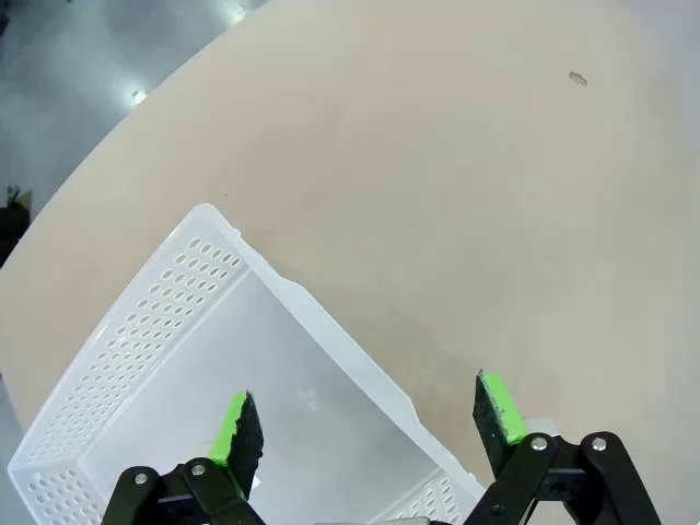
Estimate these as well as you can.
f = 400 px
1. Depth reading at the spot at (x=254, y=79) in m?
0.282 m
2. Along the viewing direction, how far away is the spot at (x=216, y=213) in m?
0.188 m
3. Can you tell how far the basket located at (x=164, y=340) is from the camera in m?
0.255 m
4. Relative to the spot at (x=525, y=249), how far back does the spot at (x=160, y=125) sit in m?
0.057 m
